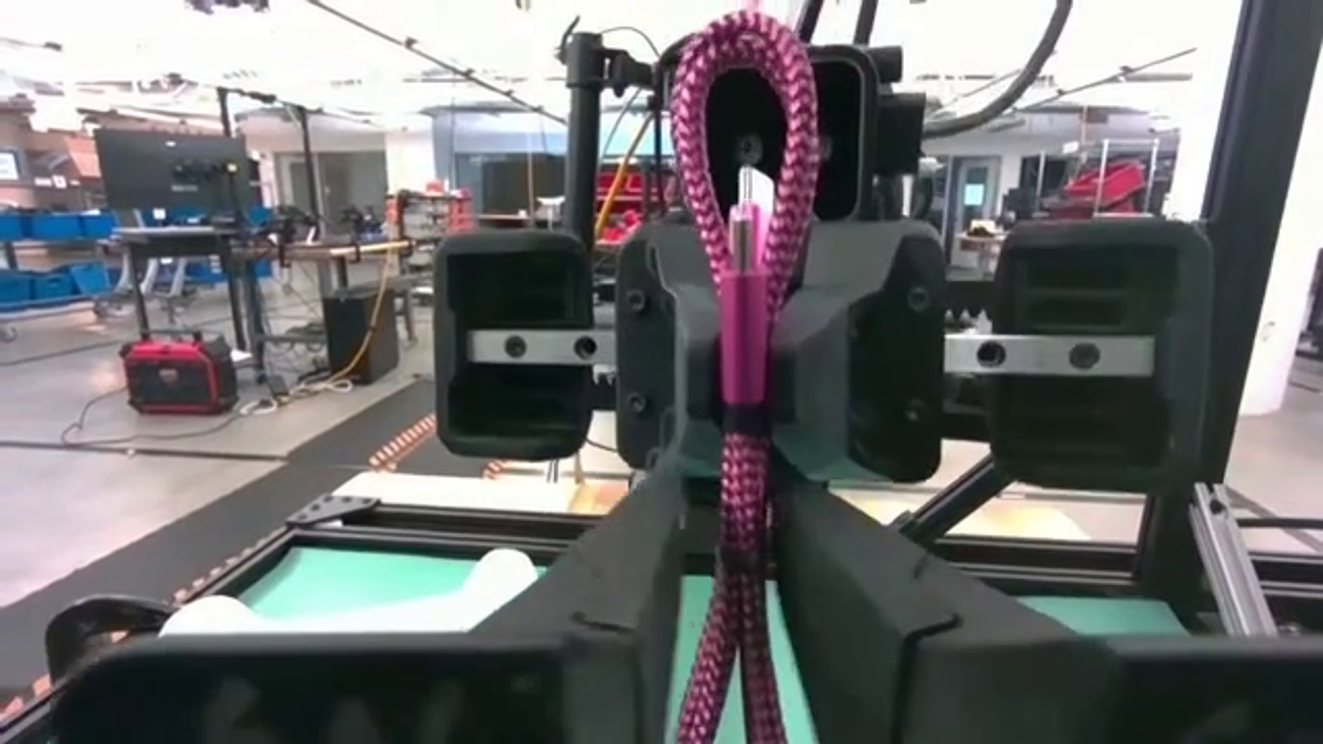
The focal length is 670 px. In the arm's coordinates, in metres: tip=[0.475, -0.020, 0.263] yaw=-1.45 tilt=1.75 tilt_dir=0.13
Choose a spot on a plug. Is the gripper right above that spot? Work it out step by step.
Plug: at (747, 246)
Spot straight below the gripper: (729, 494)
Offset right in the picture ≈ 0.001 m
Offset up in the picture ≈ -0.001 m
Picture right, in the arm's axes = (cos(yaw), sin(yaw)) = (cos(-1.45), sin(-1.45)) = (0.121, -0.993)
Picture up, in the arm's axes = (-sin(yaw), cos(yaw)) = (0.993, 0.121)
Move = offset right × picture right + offset up × picture up = 0.001 × (0.121, -0.993) + (-0.001) × (0.993, 0.121) = (-0.001, -0.001) m
Target = tip + move = (0.475, -0.020) + (-0.001, -0.001) = (0.474, -0.021) m
Distance to move = √((-0.001)² + (-0.001)²) = 0.001 m
Lined up (within 0.02 m)? 0.001 < 0.02, so yes
